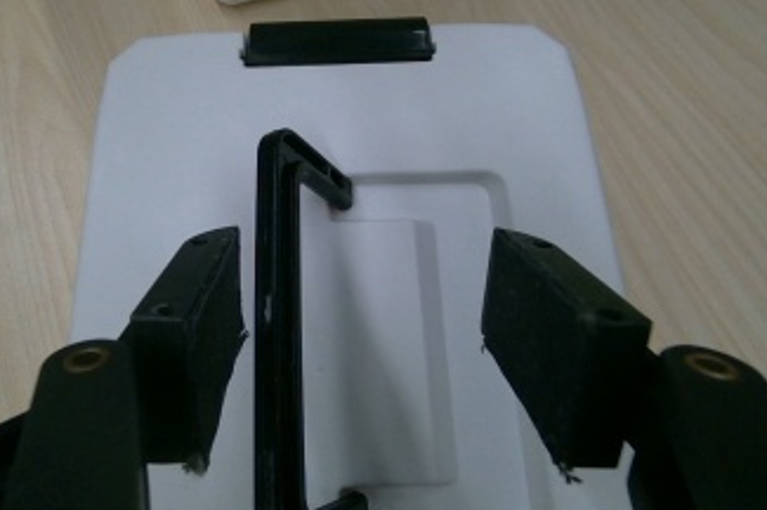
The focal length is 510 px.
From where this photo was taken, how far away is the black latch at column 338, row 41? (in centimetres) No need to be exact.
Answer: 19 centimetres
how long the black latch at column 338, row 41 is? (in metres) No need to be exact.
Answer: 0.07 metres
